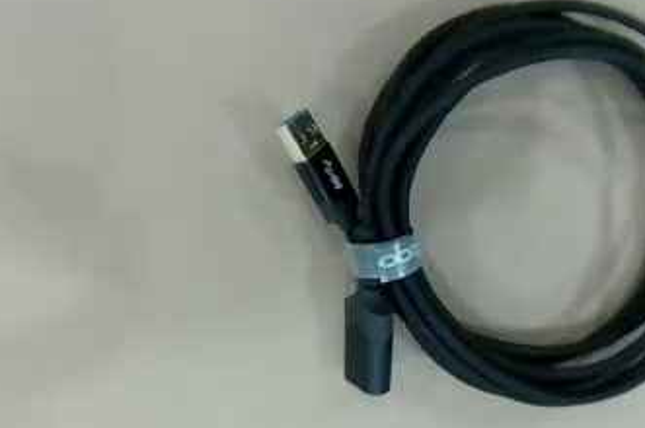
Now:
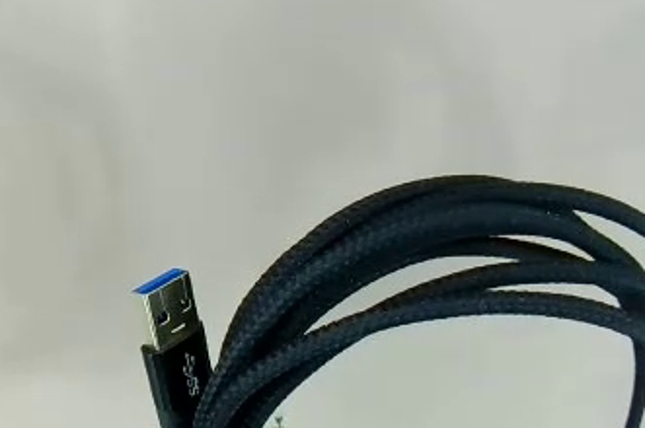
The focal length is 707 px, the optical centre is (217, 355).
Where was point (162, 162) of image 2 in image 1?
[174, 38]
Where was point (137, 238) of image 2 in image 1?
[140, 146]
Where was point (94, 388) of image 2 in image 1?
[88, 350]
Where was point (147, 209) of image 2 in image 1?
[153, 104]
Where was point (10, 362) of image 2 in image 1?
out of view
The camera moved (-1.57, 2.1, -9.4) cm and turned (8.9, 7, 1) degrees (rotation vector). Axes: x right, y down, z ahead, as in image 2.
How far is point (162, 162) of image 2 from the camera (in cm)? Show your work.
Match in image 1: (174, 38)
Lens distortion: too large to triangulate
Depth: about 30.7 cm
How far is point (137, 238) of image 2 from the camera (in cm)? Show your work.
Match in image 1: (140, 146)
Lens distortion: too large to triangulate
Depth: about 31.3 cm
